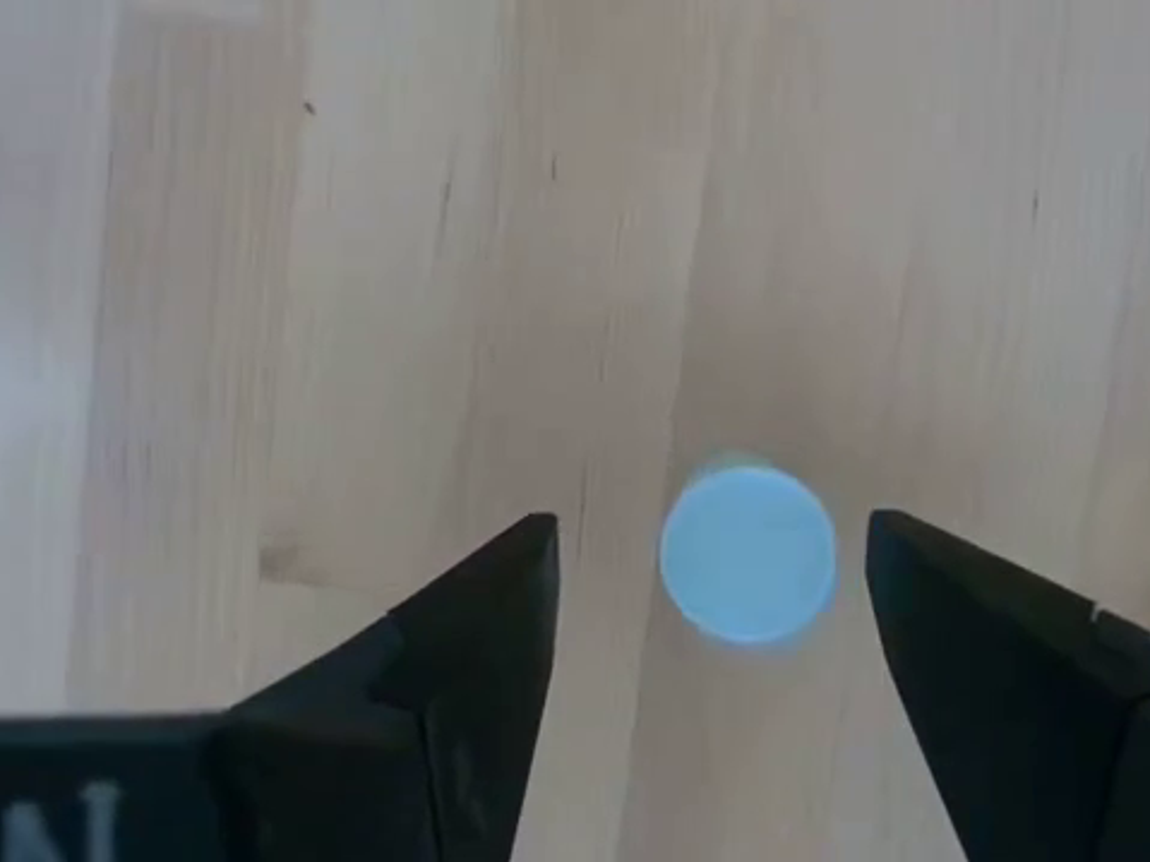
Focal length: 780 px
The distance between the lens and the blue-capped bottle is 4.5 in.
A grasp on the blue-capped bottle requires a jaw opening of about 1.0 in.
